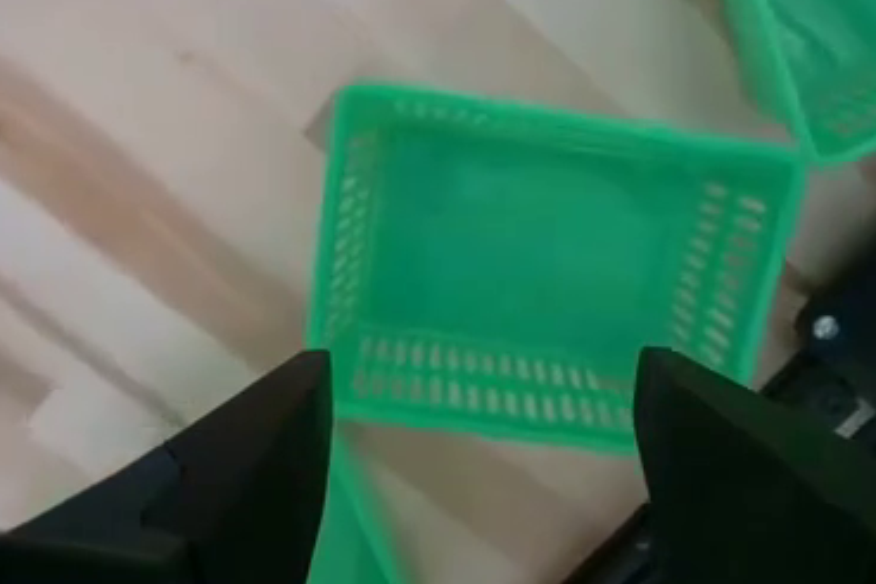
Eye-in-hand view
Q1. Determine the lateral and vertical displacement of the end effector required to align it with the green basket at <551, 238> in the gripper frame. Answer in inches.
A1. 2 in to the right and 2 in down.

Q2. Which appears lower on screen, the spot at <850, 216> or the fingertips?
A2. The fingertips.

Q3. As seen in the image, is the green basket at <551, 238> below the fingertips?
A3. No.

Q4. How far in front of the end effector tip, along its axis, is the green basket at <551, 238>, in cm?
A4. 20 cm.

